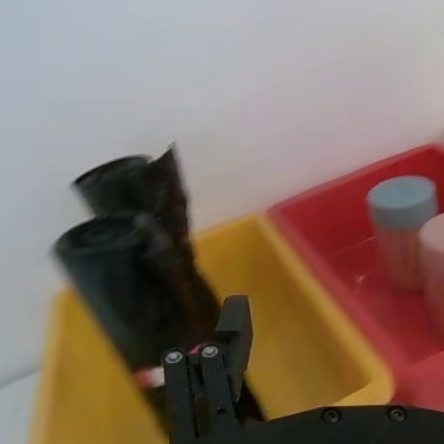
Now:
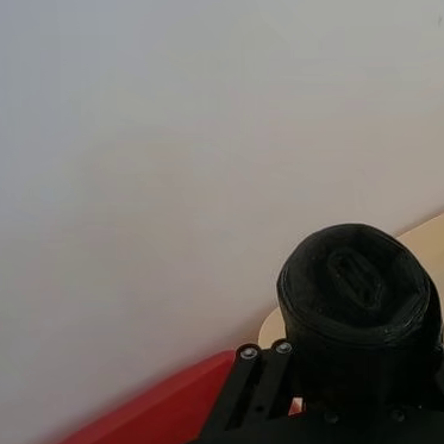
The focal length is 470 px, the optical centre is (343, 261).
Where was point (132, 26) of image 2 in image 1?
out of view
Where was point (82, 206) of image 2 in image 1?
[286, 19]
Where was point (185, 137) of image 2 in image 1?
out of view
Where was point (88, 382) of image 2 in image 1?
[289, 178]
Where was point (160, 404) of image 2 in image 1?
[340, 199]
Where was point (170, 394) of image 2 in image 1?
[348, 193]
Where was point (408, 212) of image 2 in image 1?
out of view
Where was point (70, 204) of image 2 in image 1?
[279, 17]
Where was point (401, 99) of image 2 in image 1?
out of view
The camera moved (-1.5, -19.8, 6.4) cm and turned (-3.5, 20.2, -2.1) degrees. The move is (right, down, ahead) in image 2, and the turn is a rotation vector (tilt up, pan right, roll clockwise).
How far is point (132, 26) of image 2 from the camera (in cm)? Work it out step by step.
Match in image 1: out of view, so can't triangulate
Estimated depth ≈ 25.0 cm
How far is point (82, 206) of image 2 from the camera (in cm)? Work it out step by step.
Match in image 1: (286, 19)
Lens distortion: small
Without the rotation = (286, 19) rotated by (3.5, -20.2, 2.1) degrees = (108, -55)
Disparity in y = -55 - 206 = -261 px
Pixels from centre = -55 - 261 = -316 px
Depth = (focal length * move down - pixels from centre * move ahead) / disparity = (470 * (-19.8) - (-316) * 6.4) / (-261) = (-9306 - (-2022.4)) / (-261) = -7283.6 / (-261) = 27.9 cm
